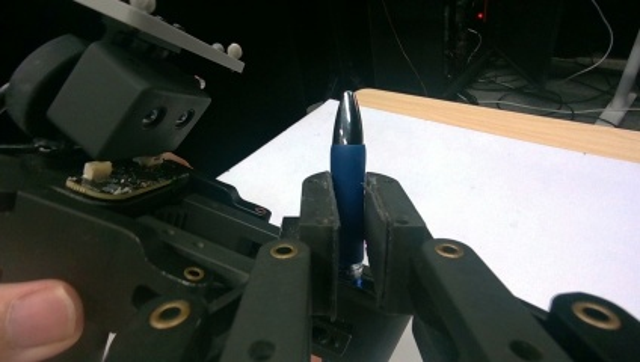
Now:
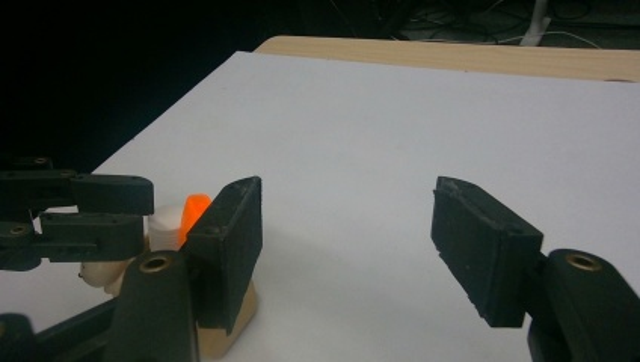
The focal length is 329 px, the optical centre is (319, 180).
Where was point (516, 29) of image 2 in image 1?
[595, 101]
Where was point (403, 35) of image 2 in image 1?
[471, 94]
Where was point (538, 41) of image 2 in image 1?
[621, 116]
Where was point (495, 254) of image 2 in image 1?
on the gripper
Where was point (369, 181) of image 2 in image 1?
[481, 258]
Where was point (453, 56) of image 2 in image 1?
[561, 133]
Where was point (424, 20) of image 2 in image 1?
[494, 82]
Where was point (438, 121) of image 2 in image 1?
[556, 203]
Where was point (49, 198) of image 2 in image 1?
moved
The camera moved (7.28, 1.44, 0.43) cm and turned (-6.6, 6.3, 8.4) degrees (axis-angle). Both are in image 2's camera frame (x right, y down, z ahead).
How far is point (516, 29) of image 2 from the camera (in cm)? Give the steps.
Same point in image 1: (595, 101)
Lens distortion: small
With the camera's turn undone = (595, 101) rotated by (6.6, -6.3, -8.4) degrees = (532, 32)
Shift in x = 532 - 516 = 16 px
Pixels from centre = 532 - 319 = 213 px
Depth = (focal length * move right - pixels from centre * move ahead) / shift = (329 * 7.28 - 213 * 0.43) / 16 = (2395.12 - 91.59) / 16 = 2303.53 / 16 = 144.0 cm
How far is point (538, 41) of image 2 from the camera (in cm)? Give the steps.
Same point in image 1: (621, 116)
Lens distortion: small
With the camera's turn undone = (621, 116) rotated by (6.6, -6.3, -8.4) degrees = (555, 44)
Shift in x = 555 - 538 = 17 px
Pixels from centre = 555 - 319 = 236 px
Depth = (focal length * move right - pixels from centre * move ahead) / shift = (329 * 7.28 - 236 * 0.43) / 17 = (2395.12 - 101.48) / 17 = 2293.64 / 17 = 134.9 cm
